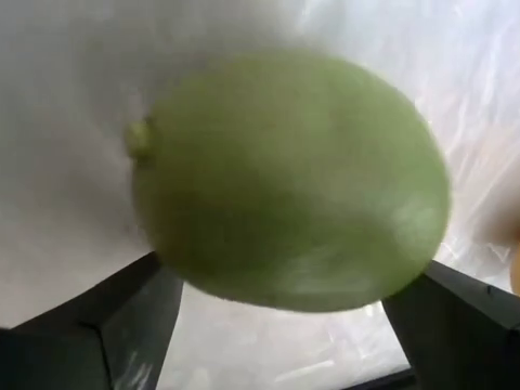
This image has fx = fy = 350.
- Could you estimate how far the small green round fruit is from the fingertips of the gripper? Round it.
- 5 cm
